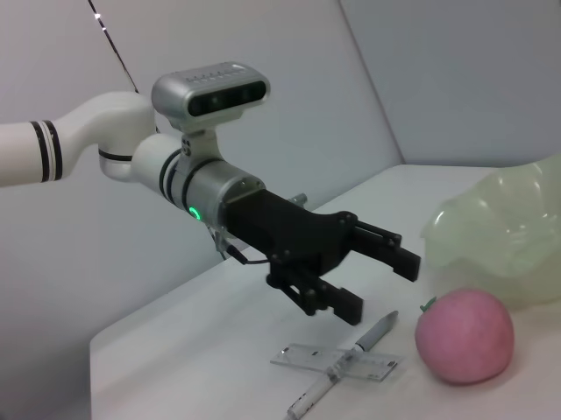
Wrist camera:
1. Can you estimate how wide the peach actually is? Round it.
It's about 7 cm across.
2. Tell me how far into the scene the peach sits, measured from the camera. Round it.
Depth: 35 cm.
